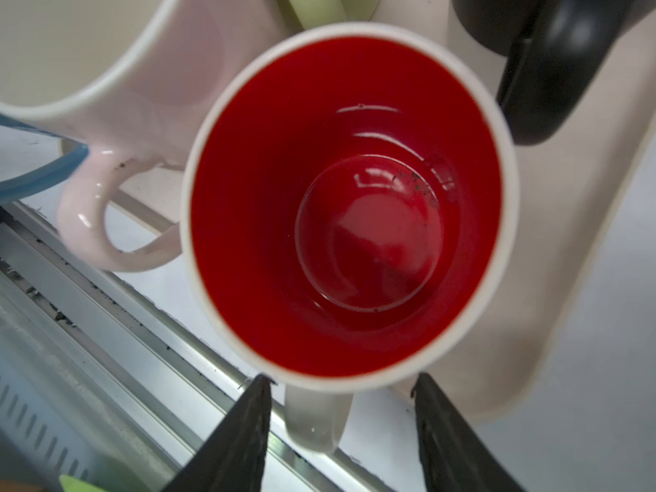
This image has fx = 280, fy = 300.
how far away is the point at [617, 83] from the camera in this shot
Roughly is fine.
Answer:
118mm.
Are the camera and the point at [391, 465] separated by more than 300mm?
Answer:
No.
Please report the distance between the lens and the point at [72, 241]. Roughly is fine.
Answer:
79mm.
